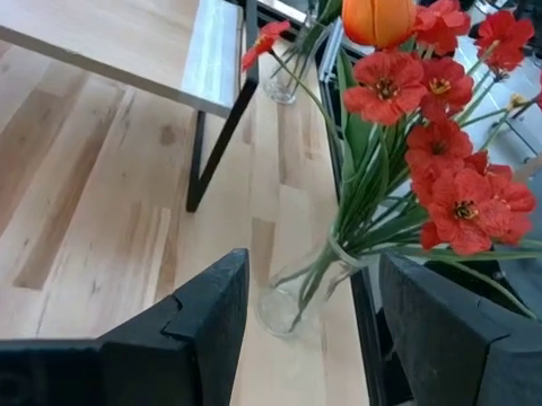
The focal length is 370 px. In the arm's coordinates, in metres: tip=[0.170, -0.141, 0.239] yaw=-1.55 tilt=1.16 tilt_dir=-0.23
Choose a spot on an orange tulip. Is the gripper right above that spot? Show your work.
Orange tulip: at (377, 18)
Going straight down, the gripper lands: below the image
Error right in the image ≈ 0.015 m
Error up in the image ≈ 0.119 m
Image right, in the arm's axes = (cos(yaw), sin(yaw)) = (cos(-1.55), sin(-1.55)) = (0.021, -1.000)
Image up, in the arm's axes = (-sin(yaw), cos(yaw)) = (1.000, 0.021)
Move = error right * image right + error up * image up = 0.015 * (0.021, -1.000) + 0.119 * (1.000, 0.021) = (0.119, -0.013) m
Target = tip + move = (0.170, -0.141) + (0.119, -0.013) = (0.289, -0.154) m
Length of the move = sqrt(0.119^2 + (-0.013)^2) = 0.120 m
Lined up (within 0.02 m)? 0.120 >= 0.02, so no
